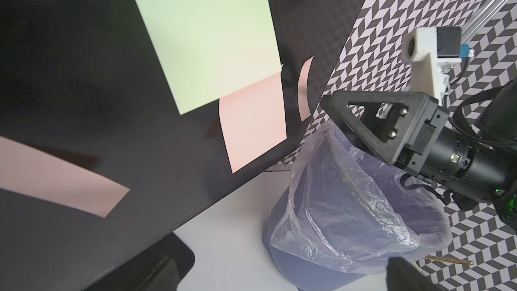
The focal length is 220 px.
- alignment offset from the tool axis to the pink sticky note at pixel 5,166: Left by 10 cm; up by 4 cm.
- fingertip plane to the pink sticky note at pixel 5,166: 1 cm.
